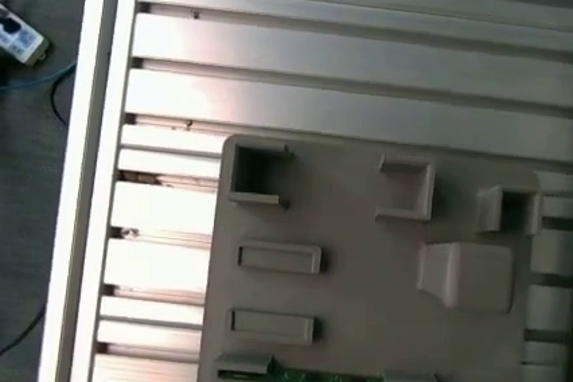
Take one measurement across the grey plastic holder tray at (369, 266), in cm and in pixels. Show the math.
Real size ≈ 21.5 cm
Edge pixels: (209, 283), (523, 316)
Size in pixels = √((523 − 209)² + (316 − 283)²) = 316 px
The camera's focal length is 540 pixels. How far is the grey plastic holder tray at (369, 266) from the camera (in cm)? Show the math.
Depth = focal length × real size / size in pixels = 540 × 21.5 / 316 = 36.7 cm
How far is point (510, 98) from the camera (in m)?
0.375
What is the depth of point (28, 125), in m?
1.206
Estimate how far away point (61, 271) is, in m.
0.363
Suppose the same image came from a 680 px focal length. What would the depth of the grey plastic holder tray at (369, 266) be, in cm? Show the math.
Depth = focal length × real size / size in pixels = 680 × 21.5 / 316 = 46.3 cm
